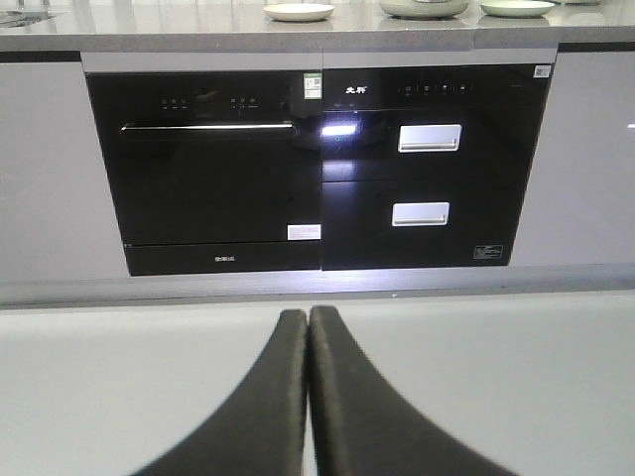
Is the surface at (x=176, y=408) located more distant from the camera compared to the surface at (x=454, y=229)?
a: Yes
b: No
b: No
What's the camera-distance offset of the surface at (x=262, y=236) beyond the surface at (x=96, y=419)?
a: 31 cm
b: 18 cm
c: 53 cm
a: 31 cm
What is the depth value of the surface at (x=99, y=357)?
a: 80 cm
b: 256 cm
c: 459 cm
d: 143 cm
d: 143 cm
